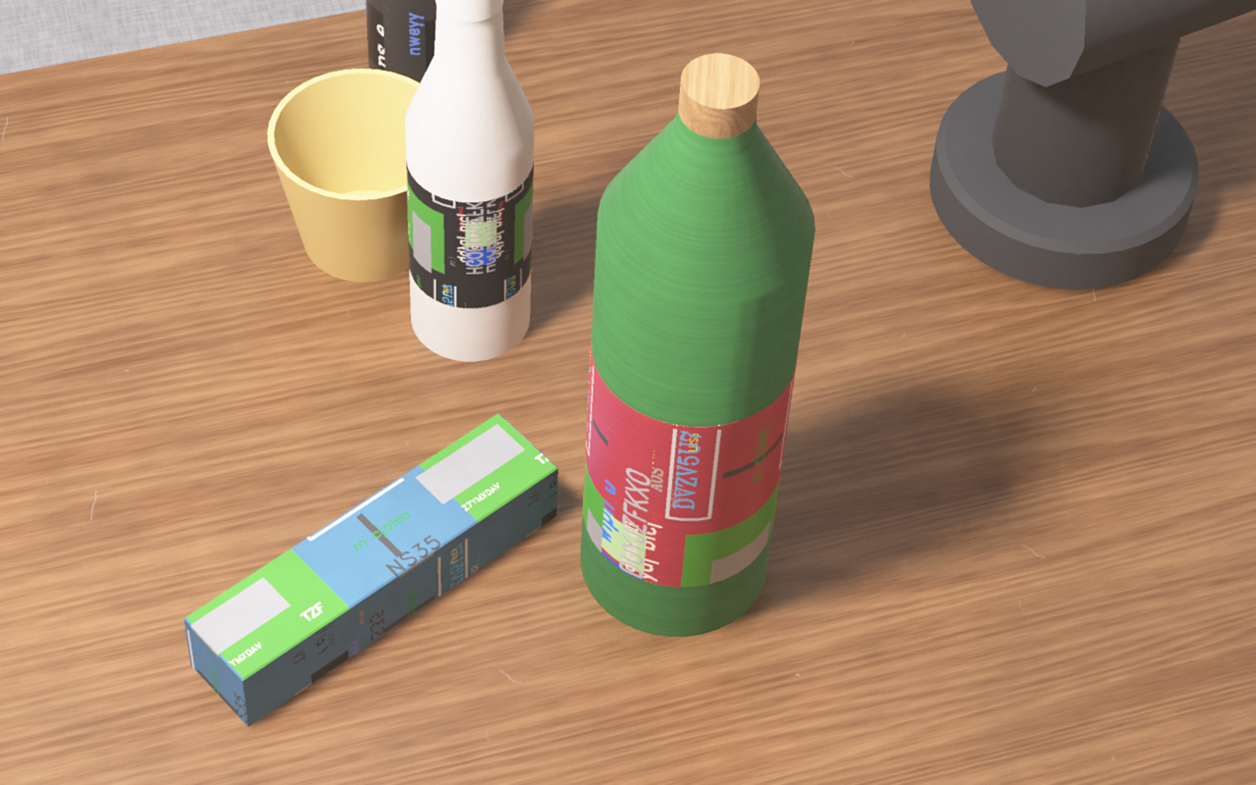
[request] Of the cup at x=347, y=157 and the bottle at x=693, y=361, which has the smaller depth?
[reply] the bottle
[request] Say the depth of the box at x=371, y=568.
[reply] around 1.19 metres
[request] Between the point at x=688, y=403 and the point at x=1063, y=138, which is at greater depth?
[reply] the point at x=1063, y=138
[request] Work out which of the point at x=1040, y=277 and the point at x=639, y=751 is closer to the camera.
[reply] the point at x=639, y=751
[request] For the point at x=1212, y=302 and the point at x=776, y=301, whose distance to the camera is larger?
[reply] the point at x=1212, y=302
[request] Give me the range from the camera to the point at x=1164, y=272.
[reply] around 1.38 metres
